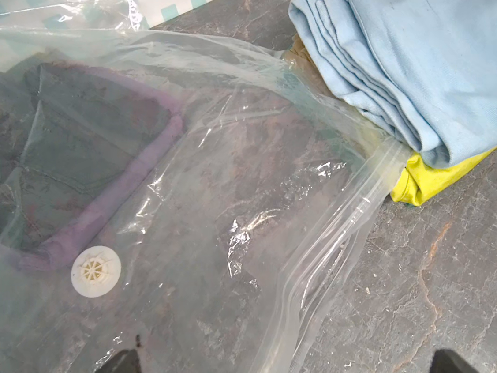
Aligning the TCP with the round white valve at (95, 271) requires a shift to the left.
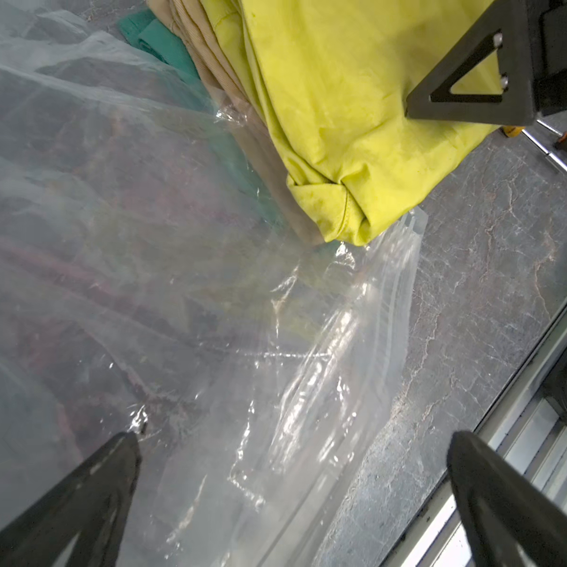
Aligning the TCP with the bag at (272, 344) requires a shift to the left.
